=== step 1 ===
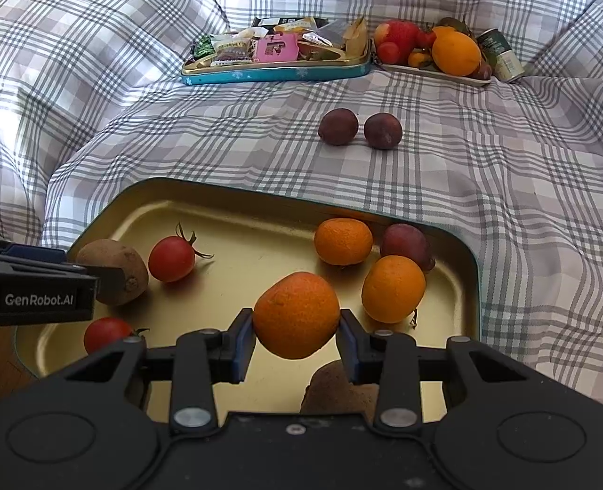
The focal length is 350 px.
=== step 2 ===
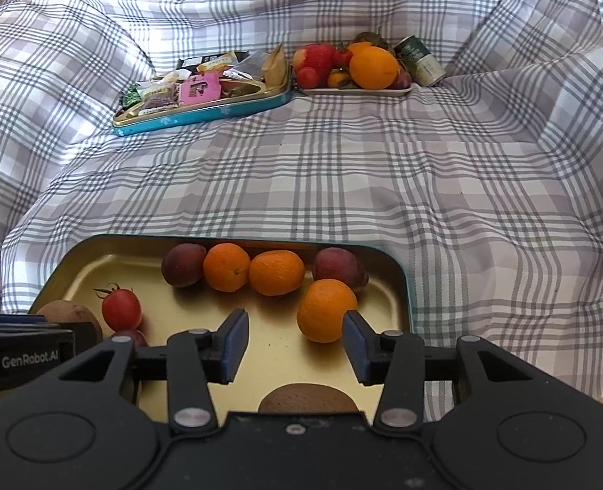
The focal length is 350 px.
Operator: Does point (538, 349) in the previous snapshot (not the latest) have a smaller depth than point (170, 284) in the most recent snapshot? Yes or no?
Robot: yes
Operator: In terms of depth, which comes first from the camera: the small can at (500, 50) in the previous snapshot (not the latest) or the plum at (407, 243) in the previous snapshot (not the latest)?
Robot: plum
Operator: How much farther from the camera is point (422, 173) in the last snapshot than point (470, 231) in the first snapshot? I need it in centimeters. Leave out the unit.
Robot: 7.9
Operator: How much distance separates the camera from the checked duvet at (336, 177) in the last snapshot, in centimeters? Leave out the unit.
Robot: 35.2
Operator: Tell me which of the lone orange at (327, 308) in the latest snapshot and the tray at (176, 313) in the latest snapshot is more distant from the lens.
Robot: tray
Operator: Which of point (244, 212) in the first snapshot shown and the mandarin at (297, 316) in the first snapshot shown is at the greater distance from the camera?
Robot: point (244, 212) in the first snapshot shown
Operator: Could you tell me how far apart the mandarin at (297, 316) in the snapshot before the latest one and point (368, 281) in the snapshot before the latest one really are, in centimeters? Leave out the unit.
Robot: 11.3
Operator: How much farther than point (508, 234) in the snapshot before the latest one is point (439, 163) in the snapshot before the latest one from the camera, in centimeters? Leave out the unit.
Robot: 6.7
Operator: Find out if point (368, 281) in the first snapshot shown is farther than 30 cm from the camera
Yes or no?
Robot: no
